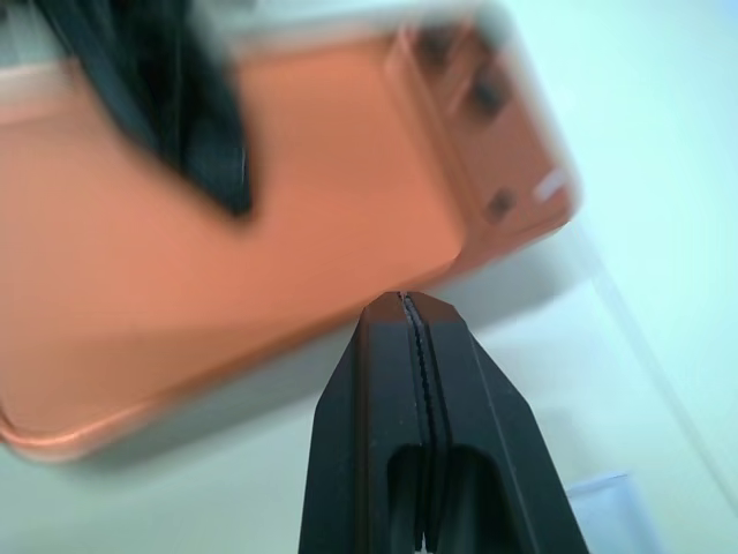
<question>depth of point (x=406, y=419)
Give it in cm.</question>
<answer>About 6.1 centimetres from the camera.</answer>
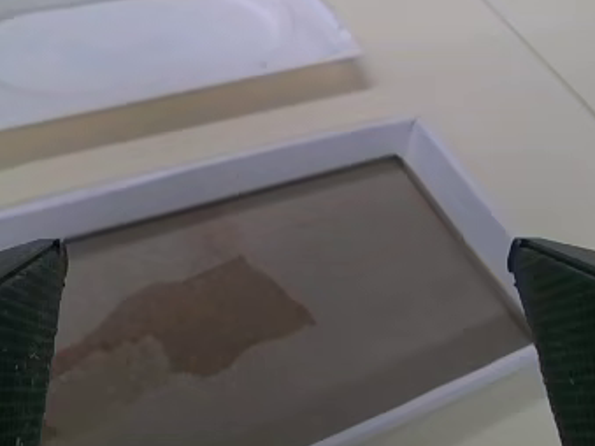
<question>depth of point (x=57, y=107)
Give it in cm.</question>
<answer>About 23.8 centimetres from the camera.</answer>
